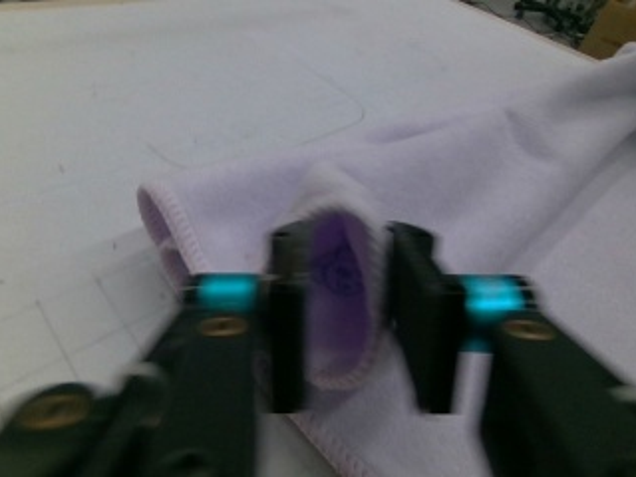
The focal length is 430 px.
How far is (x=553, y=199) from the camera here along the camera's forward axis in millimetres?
235

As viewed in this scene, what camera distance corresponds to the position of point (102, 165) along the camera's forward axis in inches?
7.87

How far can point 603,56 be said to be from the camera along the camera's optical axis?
2.404m

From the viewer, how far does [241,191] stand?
163 mm

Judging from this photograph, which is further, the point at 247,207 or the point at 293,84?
the point at 293,84

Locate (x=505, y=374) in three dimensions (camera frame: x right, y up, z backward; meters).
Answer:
(0.028, -0.020, -0.065)

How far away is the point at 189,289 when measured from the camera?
3.16 inches

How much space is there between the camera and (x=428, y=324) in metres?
0.079

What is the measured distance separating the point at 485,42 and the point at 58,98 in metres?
0.409

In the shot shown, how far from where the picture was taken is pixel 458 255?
189 mm

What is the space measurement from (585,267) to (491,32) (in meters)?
0.371

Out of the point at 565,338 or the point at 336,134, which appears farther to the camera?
the point at 336,134

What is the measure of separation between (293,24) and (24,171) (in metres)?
0.274

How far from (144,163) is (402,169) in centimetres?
12.2

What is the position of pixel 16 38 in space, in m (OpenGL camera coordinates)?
(-0.196, 0.130, -0.272)

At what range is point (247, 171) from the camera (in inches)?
6.52

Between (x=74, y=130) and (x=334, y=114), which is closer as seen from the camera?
(x=74, y=130)

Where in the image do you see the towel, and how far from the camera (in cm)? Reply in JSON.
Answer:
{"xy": [481, 169], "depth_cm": 21.6}
